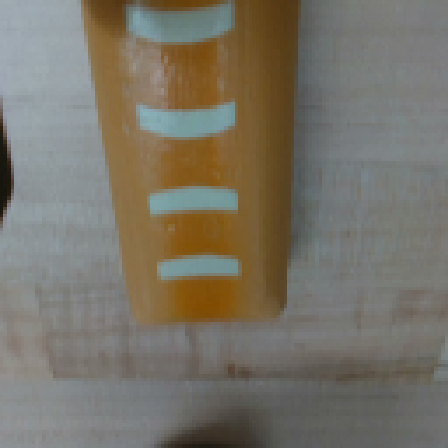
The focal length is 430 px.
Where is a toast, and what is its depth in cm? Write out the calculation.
Location: (201, 159)
Edges: (110, 161), (292, 161)
Apparent span = 292 - 110 = 182 px
True span ≈ 4.1 cm
Depth = focal length × true span / apparent span = 430 × 4.1 / 182 = 9.7 cm
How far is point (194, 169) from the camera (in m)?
0.09
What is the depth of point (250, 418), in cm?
16.3
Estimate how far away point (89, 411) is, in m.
0.16
